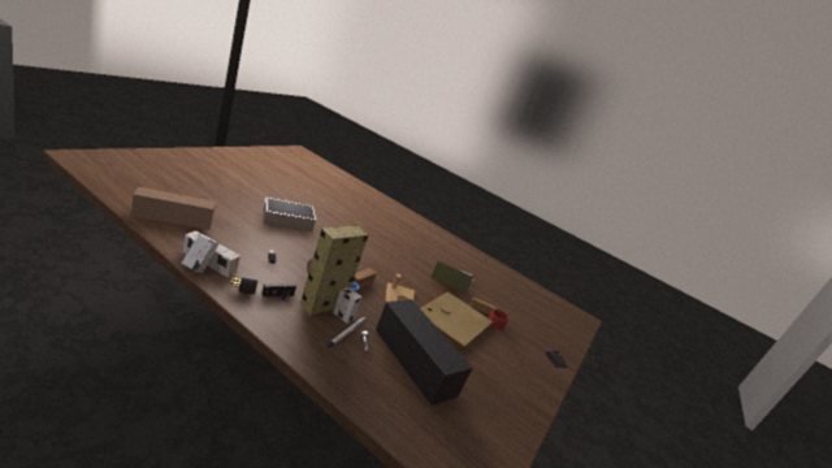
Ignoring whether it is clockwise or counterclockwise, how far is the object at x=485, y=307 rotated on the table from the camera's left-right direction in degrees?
14 degrees
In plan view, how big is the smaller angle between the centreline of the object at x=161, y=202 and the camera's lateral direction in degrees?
15 degrees
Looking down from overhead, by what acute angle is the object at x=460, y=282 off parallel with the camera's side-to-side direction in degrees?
14 degrees
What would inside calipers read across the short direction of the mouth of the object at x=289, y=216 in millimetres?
89 millimetres
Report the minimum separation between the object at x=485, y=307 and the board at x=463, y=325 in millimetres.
31 millimetres
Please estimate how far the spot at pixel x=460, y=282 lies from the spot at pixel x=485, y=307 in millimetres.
112 millimetres
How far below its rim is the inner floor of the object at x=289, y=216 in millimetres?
41 millimetres
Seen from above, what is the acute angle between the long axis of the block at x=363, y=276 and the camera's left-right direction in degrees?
55 degrees
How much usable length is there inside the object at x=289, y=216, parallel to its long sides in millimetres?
138 millimetres
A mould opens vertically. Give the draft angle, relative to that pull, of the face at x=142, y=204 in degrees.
0 degrees
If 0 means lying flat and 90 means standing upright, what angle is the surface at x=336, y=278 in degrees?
90 degrees
